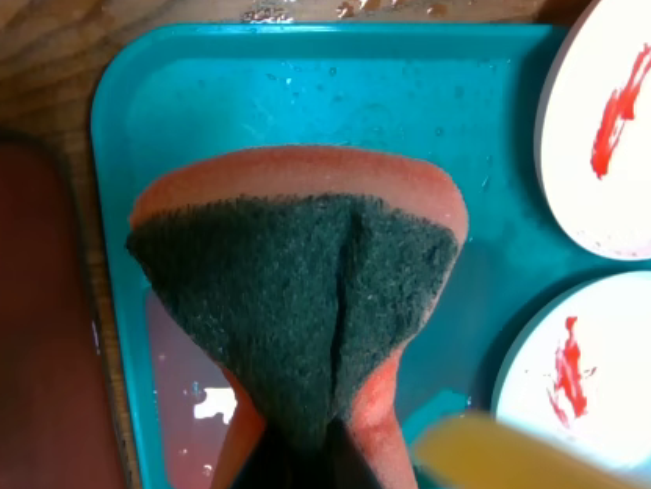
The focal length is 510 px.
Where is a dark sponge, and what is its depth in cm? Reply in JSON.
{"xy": [296, 279], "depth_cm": 8.0}
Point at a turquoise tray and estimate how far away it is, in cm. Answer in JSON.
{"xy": [412, 90], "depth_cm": 27.6}
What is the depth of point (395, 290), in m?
0.084
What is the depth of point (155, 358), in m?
0.290
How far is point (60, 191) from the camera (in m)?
0.251
